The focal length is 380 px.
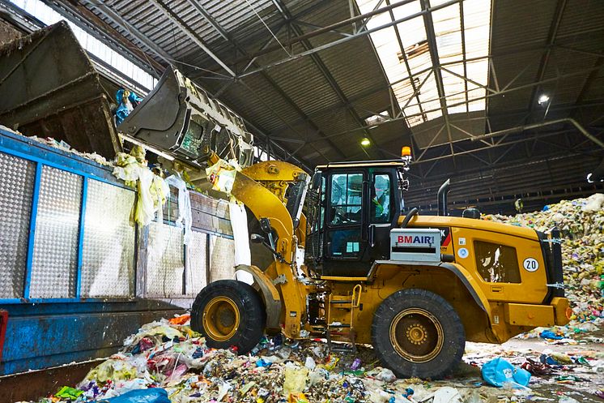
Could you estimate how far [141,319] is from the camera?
15.4 ft

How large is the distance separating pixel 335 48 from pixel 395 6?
186cm

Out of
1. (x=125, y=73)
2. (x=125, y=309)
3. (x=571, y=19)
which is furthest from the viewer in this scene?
(x=571, y=19)

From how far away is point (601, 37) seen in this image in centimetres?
938

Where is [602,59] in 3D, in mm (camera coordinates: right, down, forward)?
(7834, -3691, 10008)

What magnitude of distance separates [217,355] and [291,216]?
5.95ft

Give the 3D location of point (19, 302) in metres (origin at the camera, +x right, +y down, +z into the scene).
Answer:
(-2.47, 0.88, 3.36)

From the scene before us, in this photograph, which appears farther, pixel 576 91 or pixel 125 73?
pixel 576 91

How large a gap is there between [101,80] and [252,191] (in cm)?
340

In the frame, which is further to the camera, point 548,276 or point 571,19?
point 571,19

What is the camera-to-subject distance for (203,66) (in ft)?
25.4

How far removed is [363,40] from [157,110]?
5.16 m

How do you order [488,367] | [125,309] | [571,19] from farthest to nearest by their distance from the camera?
[571,19]
[125,309]
[488,367]

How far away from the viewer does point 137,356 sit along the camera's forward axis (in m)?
4.04

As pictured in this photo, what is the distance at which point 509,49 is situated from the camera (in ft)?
30.7

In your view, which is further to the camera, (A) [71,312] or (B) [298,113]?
(B) [298,113]

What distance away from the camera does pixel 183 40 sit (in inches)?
277

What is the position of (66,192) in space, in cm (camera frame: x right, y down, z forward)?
(-244, -9, 398)

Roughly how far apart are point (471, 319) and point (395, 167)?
1.77 m

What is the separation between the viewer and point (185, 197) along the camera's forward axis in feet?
18.8

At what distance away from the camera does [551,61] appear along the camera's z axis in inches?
396

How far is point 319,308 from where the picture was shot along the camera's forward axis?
4.48 meters

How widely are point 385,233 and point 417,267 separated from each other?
474 mm
